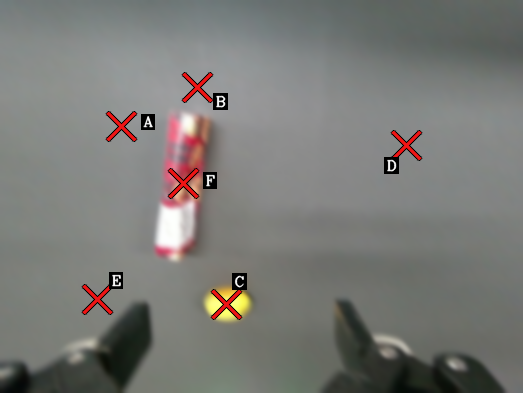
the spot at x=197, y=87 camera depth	52.6 cm
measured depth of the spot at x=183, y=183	49.4 cm
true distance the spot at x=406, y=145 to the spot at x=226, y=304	42.3 cm
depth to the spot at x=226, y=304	56.9 cm
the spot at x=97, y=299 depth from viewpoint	60.3 cm
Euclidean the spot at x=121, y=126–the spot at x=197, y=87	14.5 cm
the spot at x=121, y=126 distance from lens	53.6 cm
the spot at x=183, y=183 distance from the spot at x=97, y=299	30.9 cm
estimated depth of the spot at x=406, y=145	55.3 cm
